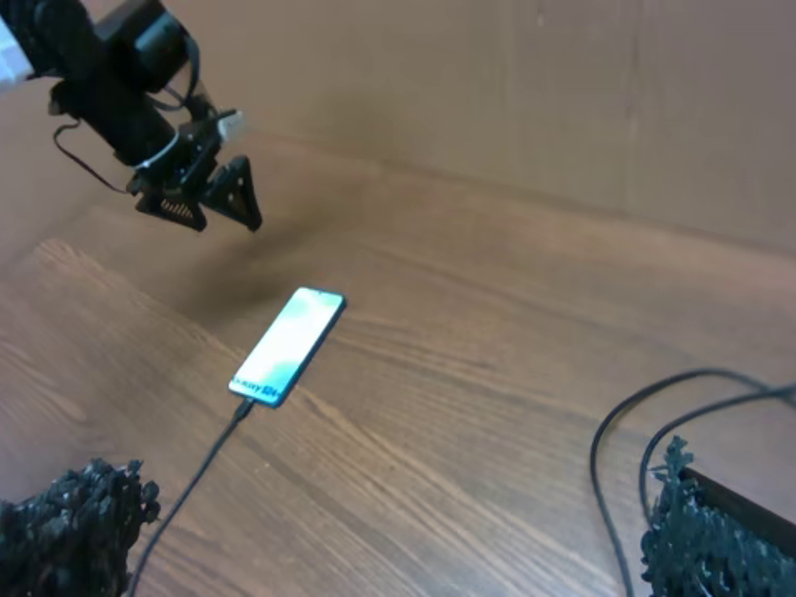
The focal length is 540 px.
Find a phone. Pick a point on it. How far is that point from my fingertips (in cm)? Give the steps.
Where the fingertips would meet: pixel (398, 493), depth: about 9.5 cm
Phone: pixel (274, 365), depth: about 60.5 cm
Forward = object depth - fingertip depth = 60.5 - 9.5 = 51.0 cm
Right of the fingertips: about -14.0 cm
Down from the fingertips: about 4.4 cm
Straight-line distance = sqrt(forward^2 + right^2 + down^2) = sqrt(51.0^2 + (-14.0)^2 + 4.4^2) = 53.1 cm
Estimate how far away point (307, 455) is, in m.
0.528
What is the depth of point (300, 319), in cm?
64.4
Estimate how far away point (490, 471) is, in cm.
47.2
